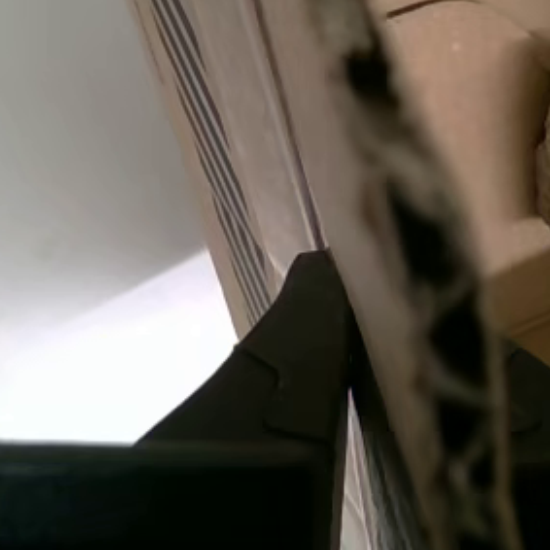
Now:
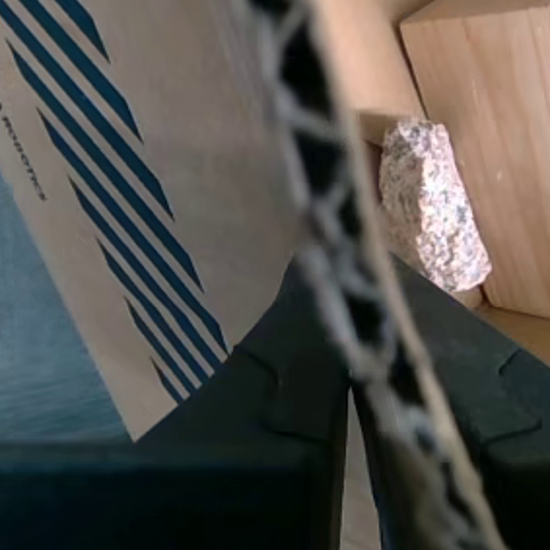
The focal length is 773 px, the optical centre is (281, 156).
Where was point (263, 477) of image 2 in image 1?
on the gripper
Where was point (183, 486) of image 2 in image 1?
on the gripper
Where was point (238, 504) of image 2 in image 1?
on the gripper
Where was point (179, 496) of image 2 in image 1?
on the gripper
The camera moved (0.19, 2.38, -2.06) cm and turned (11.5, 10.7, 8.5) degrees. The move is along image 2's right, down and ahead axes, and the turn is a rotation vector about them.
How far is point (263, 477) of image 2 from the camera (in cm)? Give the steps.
Same point in image 1: it moves with the camera, so can't triangulate
Depth by eye ≈ 3.5 cm
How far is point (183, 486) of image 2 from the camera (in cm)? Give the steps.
Same point in image 1: it moves with the camera, so can't triangulate
Depth by eye ≈ 3.5 cm
